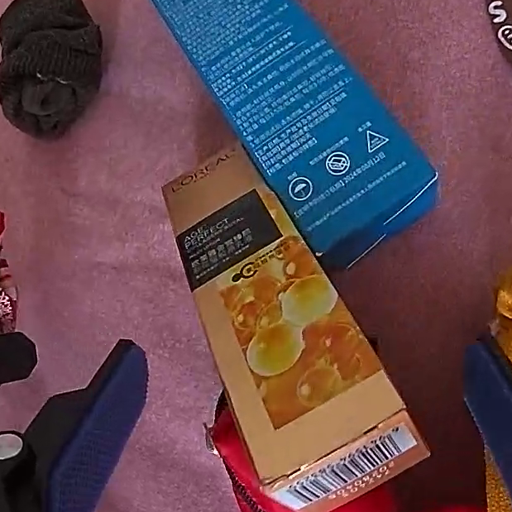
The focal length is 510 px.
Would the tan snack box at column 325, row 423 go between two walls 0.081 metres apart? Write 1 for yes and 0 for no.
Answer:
1
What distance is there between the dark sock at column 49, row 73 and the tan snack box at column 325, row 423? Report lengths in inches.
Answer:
~7.9 inches.
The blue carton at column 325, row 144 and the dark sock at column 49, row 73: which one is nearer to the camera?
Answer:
The blue carton.
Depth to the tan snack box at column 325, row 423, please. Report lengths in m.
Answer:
~0.099 metres.
